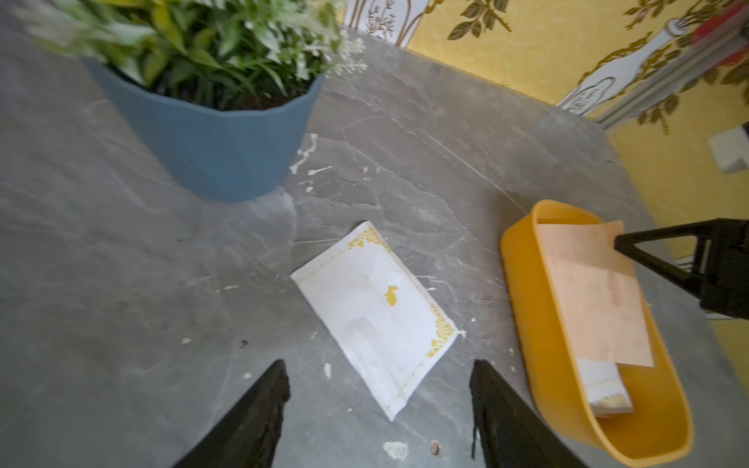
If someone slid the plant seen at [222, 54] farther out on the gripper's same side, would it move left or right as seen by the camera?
Left.

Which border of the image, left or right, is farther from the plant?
Right.

